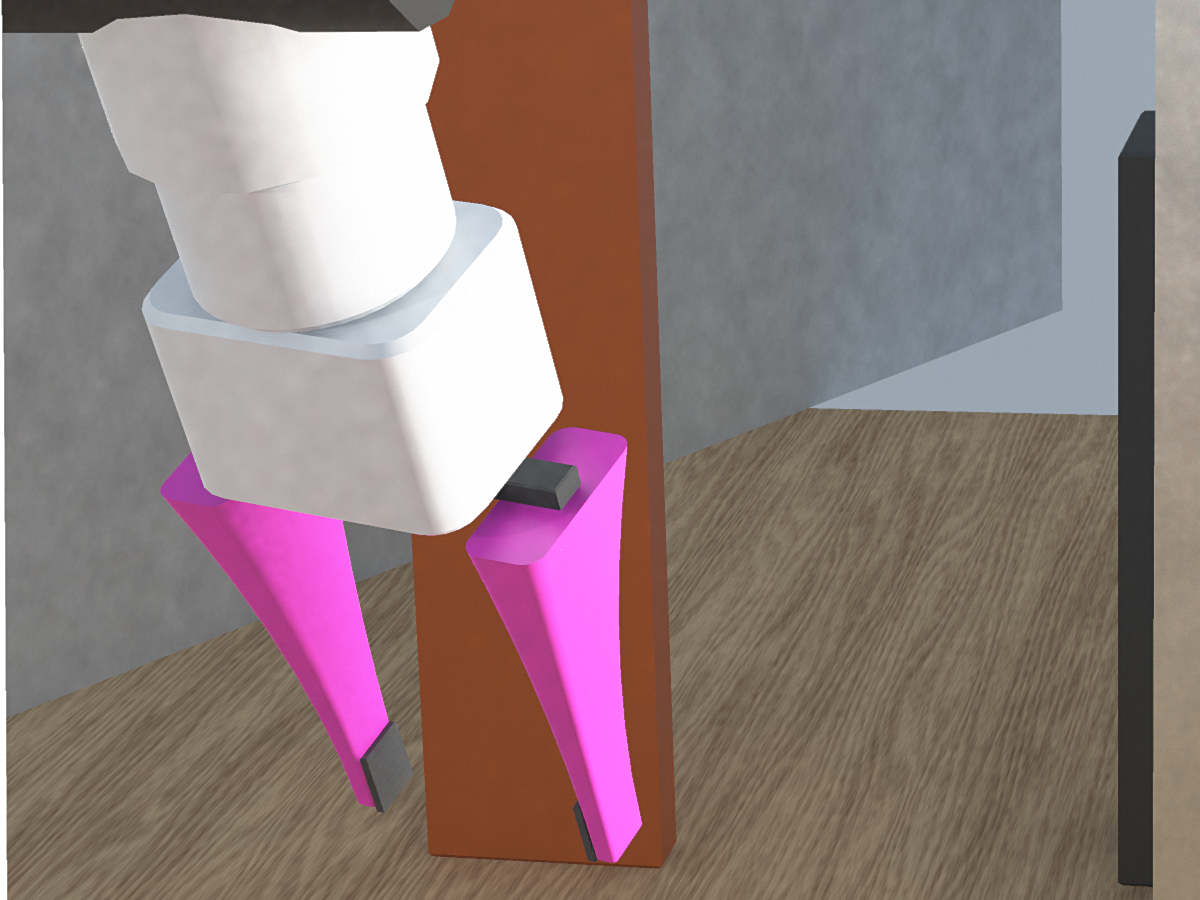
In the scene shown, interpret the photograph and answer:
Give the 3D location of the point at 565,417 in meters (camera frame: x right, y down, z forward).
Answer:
(-0.031, -0.029, 3.167)

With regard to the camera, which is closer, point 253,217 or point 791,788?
point 253,217

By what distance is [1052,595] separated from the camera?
4019 mm

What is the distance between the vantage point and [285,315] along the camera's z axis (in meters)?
0.732

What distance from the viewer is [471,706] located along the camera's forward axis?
326.4 centimetres

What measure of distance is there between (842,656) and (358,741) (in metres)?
3.003

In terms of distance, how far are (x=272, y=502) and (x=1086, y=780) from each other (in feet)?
9.001

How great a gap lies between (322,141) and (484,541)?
0.106 m

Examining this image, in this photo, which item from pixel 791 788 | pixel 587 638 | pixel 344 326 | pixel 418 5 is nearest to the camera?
pixel 418 5

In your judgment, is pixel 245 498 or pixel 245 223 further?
pixel 245 498

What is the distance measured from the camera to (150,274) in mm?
3830

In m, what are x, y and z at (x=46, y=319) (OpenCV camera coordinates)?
(-0.582, -0.137, 3.716)

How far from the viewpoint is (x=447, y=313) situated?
28.97 inches

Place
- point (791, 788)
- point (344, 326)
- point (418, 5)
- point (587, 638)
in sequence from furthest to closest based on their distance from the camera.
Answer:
point (791, 788)
point (587, 638)
point (344, 326)
point (418, 5)

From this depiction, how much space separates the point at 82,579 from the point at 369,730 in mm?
2992

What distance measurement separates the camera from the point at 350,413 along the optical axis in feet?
2.436

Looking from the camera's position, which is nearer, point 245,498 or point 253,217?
point 253,217

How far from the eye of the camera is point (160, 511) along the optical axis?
3.890 meters

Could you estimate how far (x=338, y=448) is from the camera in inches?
29.60

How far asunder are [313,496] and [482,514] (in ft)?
8.022

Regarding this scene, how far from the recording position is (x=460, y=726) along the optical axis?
128.80 inches

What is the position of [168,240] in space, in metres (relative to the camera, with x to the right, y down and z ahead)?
(-0.469, -0.228, 3.845)

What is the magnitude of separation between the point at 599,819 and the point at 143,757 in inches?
111.57
